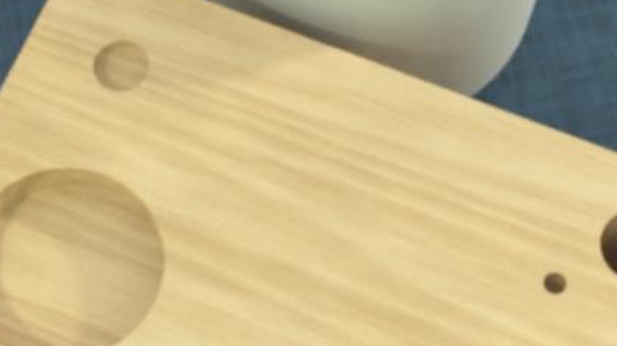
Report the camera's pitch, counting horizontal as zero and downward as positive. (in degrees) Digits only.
67
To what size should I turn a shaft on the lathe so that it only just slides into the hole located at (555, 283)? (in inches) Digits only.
0.2
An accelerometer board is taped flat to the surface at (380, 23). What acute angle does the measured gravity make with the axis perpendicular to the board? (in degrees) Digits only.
89
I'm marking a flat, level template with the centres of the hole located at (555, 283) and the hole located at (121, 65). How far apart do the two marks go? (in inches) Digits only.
4.0
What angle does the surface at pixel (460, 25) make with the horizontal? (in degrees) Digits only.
89
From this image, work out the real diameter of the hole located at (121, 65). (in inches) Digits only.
0.5
